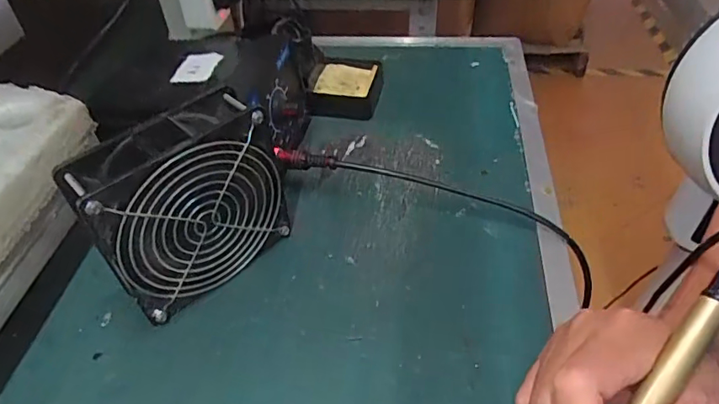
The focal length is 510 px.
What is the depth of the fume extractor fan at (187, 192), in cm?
33.2
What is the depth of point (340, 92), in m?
0.50
